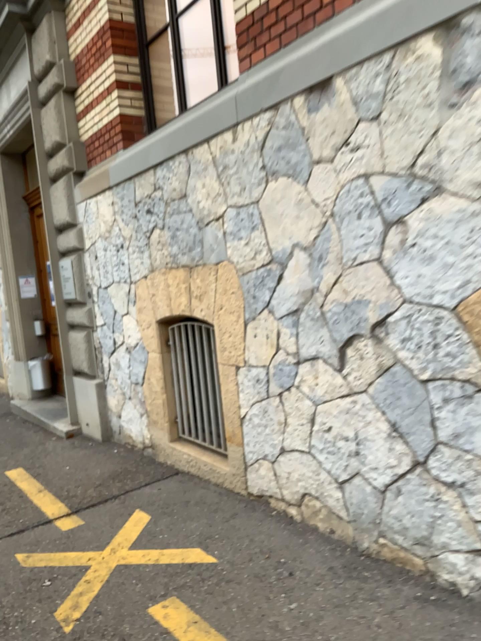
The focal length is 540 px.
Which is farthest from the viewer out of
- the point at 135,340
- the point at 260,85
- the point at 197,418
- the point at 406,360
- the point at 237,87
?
the point at 135,340

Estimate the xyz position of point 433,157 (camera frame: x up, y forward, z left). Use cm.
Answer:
(60, 207, -75)

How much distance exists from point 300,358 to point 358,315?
1.61ft

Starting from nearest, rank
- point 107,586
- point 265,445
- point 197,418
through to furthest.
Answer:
1. point 107,586
2. point 265,445
3. point 197,418

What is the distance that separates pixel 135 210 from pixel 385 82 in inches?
101

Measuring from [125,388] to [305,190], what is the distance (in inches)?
114

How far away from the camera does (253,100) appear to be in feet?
9.57

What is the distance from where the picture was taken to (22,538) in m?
3.31

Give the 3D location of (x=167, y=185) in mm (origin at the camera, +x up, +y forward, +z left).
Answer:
(914, 3836, 510)

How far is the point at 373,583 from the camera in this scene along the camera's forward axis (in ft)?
7.73

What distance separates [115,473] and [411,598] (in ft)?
8.72

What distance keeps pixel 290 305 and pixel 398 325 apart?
2.33ft

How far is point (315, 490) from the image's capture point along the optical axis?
291 cm

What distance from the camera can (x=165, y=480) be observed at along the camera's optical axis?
4.02 metres

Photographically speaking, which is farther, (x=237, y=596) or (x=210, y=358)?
(x=210, y=358)

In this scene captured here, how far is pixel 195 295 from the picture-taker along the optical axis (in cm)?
372

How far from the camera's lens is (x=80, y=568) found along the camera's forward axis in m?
2.83

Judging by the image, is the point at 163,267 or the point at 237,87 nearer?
the point at 237,87

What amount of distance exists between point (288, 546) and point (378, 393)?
97 centimetres

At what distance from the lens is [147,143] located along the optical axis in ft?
12.8

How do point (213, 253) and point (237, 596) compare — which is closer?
point (237, 596)

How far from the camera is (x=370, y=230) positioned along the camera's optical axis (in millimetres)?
2371

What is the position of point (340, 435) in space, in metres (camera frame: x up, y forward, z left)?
(-0.61, 2.70, -0.51)
